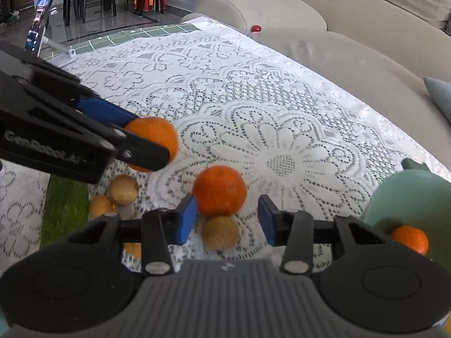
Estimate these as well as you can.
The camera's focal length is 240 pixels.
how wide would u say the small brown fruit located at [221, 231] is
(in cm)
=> My estimate is 2.9 cm.
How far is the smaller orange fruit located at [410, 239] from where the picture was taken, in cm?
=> I'd estimate 14.2 cm.
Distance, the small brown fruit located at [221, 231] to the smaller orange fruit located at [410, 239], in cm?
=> Roughly 16.1 cm in a straight line.
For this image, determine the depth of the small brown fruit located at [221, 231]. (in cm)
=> Close to 16.3 cm.
